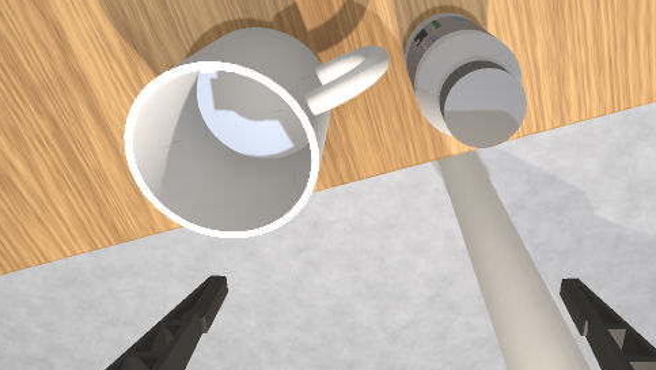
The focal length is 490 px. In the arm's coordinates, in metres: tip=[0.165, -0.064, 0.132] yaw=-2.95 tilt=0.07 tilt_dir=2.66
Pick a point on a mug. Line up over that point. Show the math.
Mug: at (241, 129)
Spot straight below the gripper: (379, 112)
Gap right in the picture ≈ -0.078 m
Gap up in the picture ≈ -0.007 m
Picture right, in the arm's axes = (cos(yaw), sin(yaw)) = (cos(-2.95), sin(-2.95)) = (-0.982, -0.190)
Picture up, in the arm's axes = (-sin(yaw), cos(yaw)) = (0.190, -0.982)
Move = gap right × picture right + gap up × picture up = -0.078 × (-0.982, -0.190) + (-0.007) × (0.190, -0.982) = (0.075, 0.022) m
Target = tip + move = (0.165, -0.064) + (0.075, 0.022) = (0.240, -0.042) m
Length of the move = √(0.075² + 0.022²) = 0.078 m
Lined up before moving (within 0.02 m)? 0.078 ≥ 0.02, so no
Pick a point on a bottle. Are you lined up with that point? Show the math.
Bottle: at (465, 80)
Spot straight below the gripper: (379, 112)
Gap right in the picture ≈ 0.028 m
Gap up in the picture ≈ 0.043 m
Picture right, in the arm's axes = (cos(yaw), sin(yaw)) = (cos(-2.95), sin(-2.95)) = (-0.982, -0.190)
Picture up, in the arm's axes = (-sin(yaw), cos(yaw)) = (0.190, -0.982)
Move = gap right × picture right + gap up × picture up = 0.028 × (-0.982, -0.190) + 0.043 × (0.190, -0.982) = (-0.019, -0.048) m
Target = tip + move = (0.165, -0.064) + (-0.019, -0.048) = (0.146, -0.112) m
Length of the move = √((-0.019)² + (-0.048)²) = 0.052 m
Lined up (within 0.02 m)? 0.052 ≥ 0.02, so no
